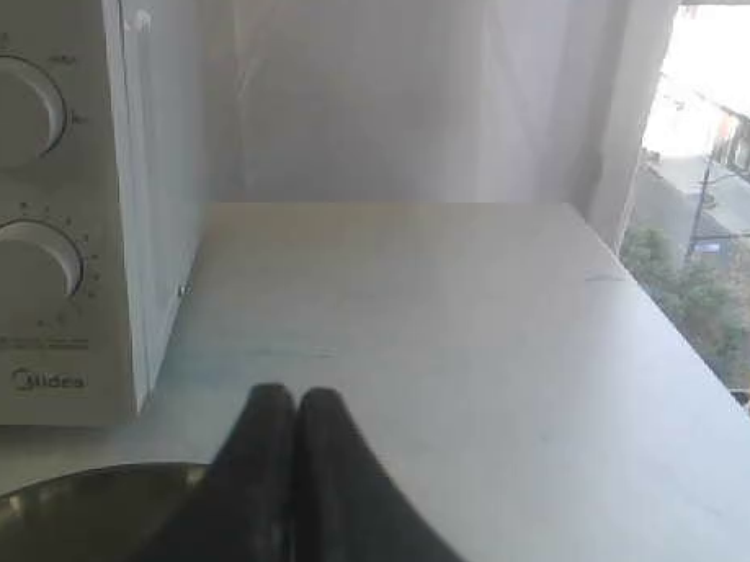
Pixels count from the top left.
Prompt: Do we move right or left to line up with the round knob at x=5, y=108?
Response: Going by the photo, left.

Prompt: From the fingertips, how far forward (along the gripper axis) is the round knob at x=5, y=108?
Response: It's 0.243 m.

